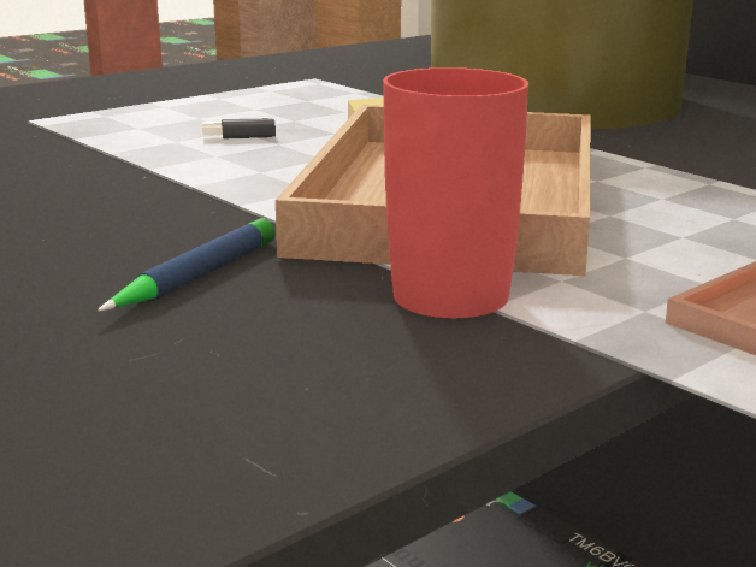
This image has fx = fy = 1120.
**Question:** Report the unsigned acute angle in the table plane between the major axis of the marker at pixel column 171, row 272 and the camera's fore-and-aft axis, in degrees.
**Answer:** 30

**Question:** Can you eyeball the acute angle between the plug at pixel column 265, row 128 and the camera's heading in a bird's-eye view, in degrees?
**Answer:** 81

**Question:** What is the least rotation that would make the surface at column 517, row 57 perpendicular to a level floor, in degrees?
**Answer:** 1

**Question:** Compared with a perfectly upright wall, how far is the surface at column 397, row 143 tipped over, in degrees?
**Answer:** 1

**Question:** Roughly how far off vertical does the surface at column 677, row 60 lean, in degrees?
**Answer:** 1

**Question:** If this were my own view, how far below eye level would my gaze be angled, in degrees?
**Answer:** 21

